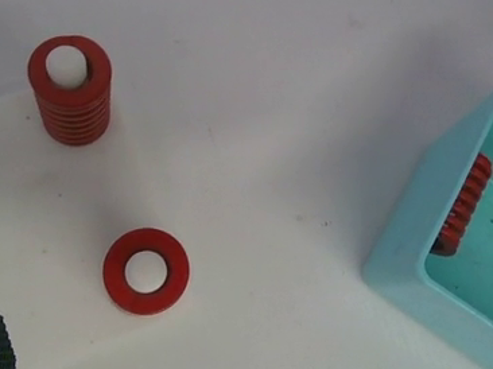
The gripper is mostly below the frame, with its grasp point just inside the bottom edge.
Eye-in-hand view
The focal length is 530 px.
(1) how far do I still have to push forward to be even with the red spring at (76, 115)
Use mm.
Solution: 115 mm.
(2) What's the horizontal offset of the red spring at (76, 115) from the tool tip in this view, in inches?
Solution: Left 2.6 in.
